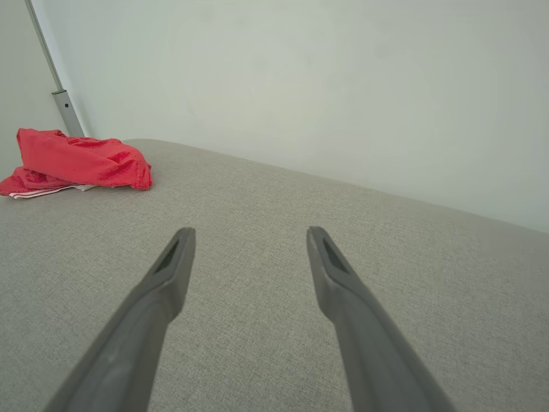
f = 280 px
Give me the difference in range between the surface at x=25, y=15 and the surface at x=274, y=399, the first being farther.
A. 20.1 inches
B. 41.2 inches
C. 172.1 inches
D. 84.2 inches
Answer: A.
Report the depth value at the surface at x=406, y=261.
A. 7.7 inches
B. 11.0 inches
Answer: B.
Find the distance between the surface at x=205, y=82 and the camera.
A. 24.4 inches
B. 11.9 inches
C. 8.3 inches
D. 17.0 inches
Answer: A.
At what distance from the camera does the surface at x=430, y=327 appear?
A. 8.7 inches
B. 23.1 inches
C. 5.4 inches
D. 14.2 inches
Answer: A.
What's the range from the camera to the surface at x=245, y=179?
A. 7.8 inches
B. 16.2 inches
Answer: B.
Depth reading at the surface at x=287, y=248?
A. 41.9 inches
B. 21.8 inches
C. 5.9 inches
D. 11.4 inches
Answer: D.
In the actual world, the surface at x=205, y=82 is how far from the surface at x=287, y=248?
A. 19.4 inches
B. 36.2 inches
Answer: A.
